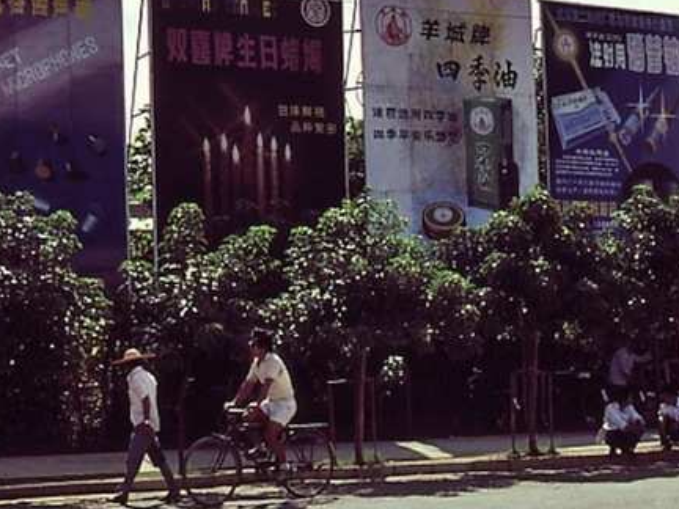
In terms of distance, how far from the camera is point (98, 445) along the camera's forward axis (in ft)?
84.7

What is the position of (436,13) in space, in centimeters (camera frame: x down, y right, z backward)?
(-420, 168, -2922)

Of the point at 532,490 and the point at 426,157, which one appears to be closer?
the point at 532,490

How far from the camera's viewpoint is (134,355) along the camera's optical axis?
61.0 ft

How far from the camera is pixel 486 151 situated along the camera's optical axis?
96.3 ft

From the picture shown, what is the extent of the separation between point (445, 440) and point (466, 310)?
5.27 meters

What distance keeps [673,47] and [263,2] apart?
28.4 feet

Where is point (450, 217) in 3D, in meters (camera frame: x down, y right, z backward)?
(-0.64, 1.91, -28.83)

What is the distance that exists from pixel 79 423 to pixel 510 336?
6.68 metres

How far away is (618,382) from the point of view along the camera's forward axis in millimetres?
27434

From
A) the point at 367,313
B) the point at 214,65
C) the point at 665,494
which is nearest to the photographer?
the point at 665,494

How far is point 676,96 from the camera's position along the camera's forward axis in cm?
3151

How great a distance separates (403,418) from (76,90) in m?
7.52

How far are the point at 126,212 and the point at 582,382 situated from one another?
8590mm

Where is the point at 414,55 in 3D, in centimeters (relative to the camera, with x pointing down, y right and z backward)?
(-342, 128, -2887)

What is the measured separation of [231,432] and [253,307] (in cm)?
572

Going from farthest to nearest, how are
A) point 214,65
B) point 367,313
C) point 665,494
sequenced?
point 214,65
point 367,313
point 665,494

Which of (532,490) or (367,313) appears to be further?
(367,313)

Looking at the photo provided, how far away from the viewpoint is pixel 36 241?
19837 mm

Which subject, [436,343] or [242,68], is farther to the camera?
[242,68]

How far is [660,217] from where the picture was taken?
83.2ft

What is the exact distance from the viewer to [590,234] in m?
24.2

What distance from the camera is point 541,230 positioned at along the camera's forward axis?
77.9 ft
